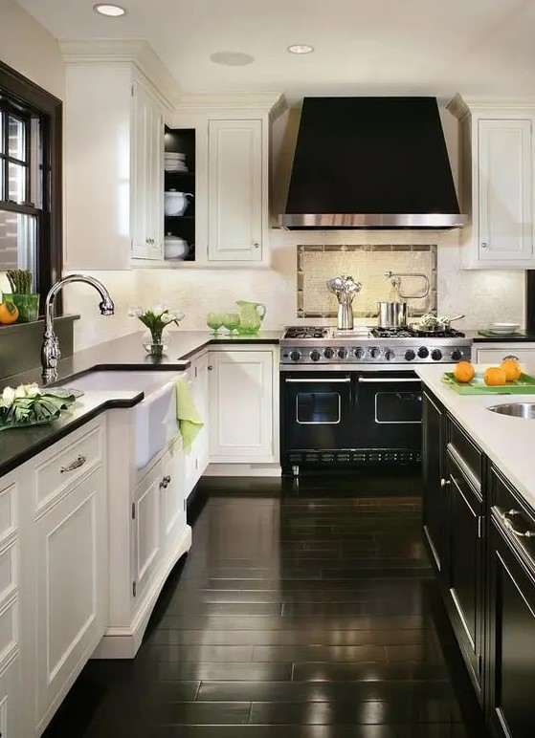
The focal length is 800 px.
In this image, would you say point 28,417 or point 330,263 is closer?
point 28,417

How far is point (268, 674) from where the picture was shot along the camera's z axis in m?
2.65

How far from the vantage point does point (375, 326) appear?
230 inches

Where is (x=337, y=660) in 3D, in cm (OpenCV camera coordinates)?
(24, 101, 277)

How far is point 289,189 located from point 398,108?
95 centimetres

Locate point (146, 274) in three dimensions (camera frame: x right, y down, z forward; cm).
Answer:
(-89, -70, 589)

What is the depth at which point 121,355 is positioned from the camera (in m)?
4.36

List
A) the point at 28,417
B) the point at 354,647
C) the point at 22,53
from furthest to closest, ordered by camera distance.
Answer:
the point at 22,53
the point at 354,647
the point at 28,417

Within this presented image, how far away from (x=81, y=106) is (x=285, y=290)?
2.13 metres

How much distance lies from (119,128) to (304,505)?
2387 millimetres

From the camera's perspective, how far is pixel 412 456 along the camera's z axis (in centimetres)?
533

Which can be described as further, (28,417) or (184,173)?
(184,173)

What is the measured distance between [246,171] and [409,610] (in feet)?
11.0

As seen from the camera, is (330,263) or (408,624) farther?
(330,263)

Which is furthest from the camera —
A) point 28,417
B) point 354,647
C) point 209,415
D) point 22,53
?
point 209,415

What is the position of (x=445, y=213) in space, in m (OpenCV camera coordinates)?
(1.20, -1.05, 5.39)

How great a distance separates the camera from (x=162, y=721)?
2359 mm

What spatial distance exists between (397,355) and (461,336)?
1.52 feet

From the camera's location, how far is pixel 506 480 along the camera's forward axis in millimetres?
1945

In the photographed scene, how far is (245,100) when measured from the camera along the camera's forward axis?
540cm

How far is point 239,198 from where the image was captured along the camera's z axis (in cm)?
550

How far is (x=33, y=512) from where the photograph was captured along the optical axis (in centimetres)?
203

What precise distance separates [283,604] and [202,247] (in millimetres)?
2960
